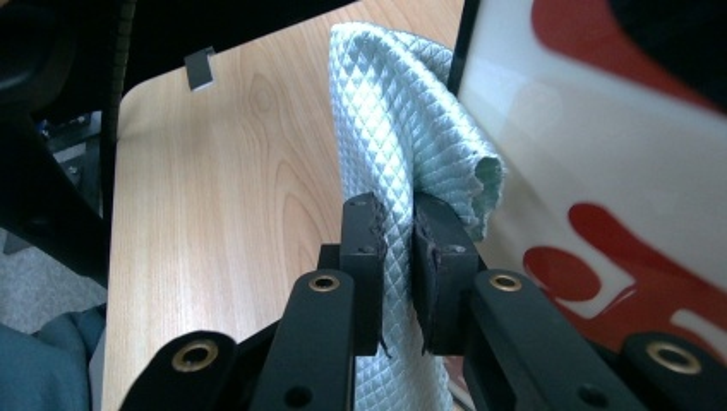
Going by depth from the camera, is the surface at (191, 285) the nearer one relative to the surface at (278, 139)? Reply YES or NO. YES
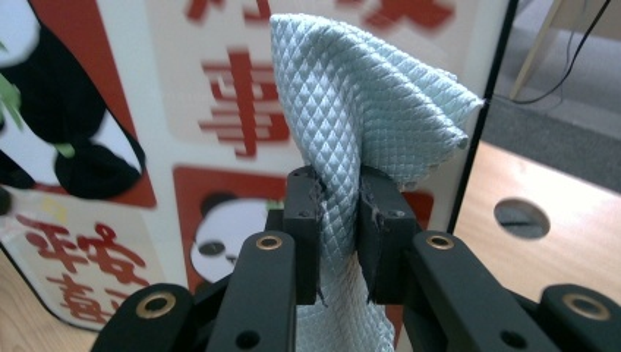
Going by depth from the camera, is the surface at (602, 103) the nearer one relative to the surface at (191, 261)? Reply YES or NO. NO
